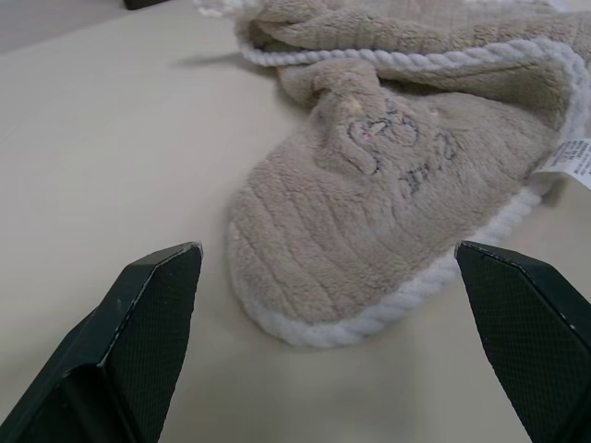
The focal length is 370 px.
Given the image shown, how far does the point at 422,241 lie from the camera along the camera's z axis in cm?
14.2

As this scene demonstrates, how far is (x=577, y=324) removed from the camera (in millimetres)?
60

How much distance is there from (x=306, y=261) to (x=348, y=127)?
62 mm

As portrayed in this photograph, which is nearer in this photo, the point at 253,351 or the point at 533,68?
the point at 253,351

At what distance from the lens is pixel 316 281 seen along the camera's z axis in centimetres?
13.6

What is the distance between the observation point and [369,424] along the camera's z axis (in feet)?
0.348

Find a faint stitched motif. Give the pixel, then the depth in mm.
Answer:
(396, 149), 155 mm

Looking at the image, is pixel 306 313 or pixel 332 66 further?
pixel 332 66

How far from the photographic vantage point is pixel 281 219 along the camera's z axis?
15.0cm

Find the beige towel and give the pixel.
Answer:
(387, 184)

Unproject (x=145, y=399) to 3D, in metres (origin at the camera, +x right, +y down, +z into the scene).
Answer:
(-0.027, 0.032, 0.066)

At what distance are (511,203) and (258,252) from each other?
109mm

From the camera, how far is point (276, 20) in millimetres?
226

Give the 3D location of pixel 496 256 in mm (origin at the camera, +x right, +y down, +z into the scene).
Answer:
(46, 7, 83)

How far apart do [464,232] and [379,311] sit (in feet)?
0.163

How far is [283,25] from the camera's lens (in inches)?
8.93

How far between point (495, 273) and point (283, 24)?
20.5 cm

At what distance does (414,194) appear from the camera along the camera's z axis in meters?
0.149

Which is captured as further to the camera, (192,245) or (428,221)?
(428,221)
